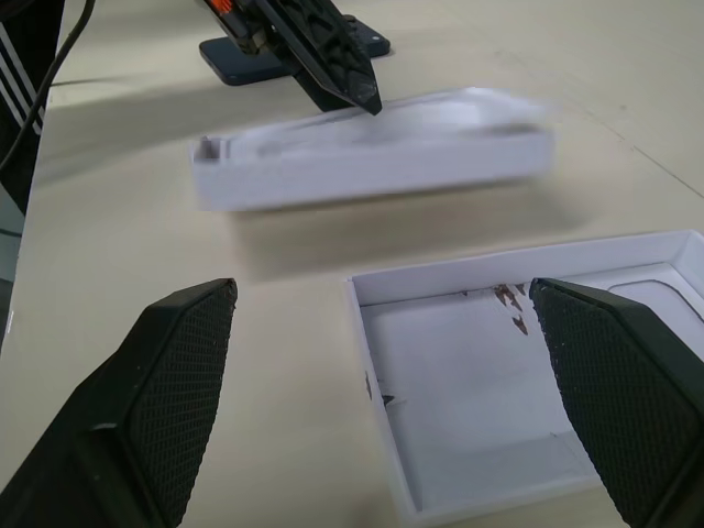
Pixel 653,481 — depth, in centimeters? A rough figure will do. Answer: 6 centimeters
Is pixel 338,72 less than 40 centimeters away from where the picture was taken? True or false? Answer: True
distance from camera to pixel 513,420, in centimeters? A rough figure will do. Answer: 16 centimeters
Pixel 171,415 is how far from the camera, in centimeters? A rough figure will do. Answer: 7 centimeters
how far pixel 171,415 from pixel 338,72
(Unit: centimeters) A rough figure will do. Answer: 21 centimeters
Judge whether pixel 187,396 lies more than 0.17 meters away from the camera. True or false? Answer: False
